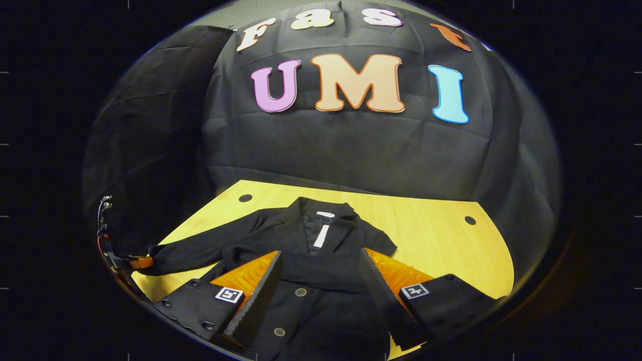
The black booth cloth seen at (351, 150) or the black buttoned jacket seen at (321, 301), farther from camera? My answer is the black booth cloth.
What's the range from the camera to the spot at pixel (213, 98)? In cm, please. 69.3 cm.
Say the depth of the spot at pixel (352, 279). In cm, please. About 27.1 cm.
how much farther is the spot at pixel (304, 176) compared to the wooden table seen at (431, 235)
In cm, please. Around 43.1 cm, I think.
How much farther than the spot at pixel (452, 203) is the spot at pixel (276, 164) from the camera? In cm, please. It's 33.4 cm farther away.
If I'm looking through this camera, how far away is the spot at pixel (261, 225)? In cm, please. The spot at pixel (261, 225) sits about 44.8 cm away.
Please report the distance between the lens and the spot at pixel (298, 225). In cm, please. Looks like 44.3 cm.
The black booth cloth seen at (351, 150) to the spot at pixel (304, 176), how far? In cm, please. Around 27.3 cm, point to point.
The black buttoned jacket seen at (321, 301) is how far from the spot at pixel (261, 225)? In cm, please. Around 29.4 cm.
